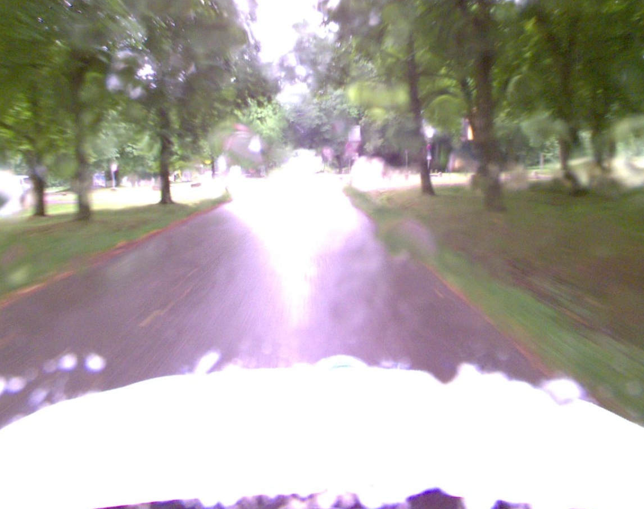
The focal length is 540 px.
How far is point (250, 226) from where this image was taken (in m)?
13.7

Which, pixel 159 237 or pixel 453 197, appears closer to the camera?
pixel 159 237

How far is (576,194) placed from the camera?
2076 cm

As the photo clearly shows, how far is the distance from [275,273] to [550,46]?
18080mm

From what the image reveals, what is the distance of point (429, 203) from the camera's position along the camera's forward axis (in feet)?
73.4

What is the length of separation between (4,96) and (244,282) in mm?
15511

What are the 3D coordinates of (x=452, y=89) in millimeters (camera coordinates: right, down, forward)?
(9111, -11483, 37283)

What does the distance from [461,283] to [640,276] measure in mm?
2697

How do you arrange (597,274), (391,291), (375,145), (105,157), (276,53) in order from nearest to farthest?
(391,291)
(597,274)
(276,53)
(105,157)
(375,145)

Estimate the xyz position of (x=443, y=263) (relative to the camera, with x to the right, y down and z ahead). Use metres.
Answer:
(1.95, 0.10, 9.04)

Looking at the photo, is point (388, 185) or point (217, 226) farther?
point (388, 185)

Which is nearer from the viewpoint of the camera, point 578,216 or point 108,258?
point 108,258

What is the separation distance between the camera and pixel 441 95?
36.3 meters

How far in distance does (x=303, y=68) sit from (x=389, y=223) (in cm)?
1071

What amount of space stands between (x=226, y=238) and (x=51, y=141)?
61.0 ft

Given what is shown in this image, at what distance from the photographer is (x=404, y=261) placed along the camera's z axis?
8726mm

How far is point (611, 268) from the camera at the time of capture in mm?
8499

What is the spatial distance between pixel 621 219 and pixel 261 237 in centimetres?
858

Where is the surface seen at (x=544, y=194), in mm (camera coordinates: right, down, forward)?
(9467, -2606, 23556)

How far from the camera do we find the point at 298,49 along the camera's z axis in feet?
76.5

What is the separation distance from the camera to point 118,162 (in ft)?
214

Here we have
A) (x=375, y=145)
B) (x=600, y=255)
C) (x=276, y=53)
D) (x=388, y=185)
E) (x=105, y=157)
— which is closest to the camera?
(x=600, y=255)

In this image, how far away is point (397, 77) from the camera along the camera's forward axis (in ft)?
81.2
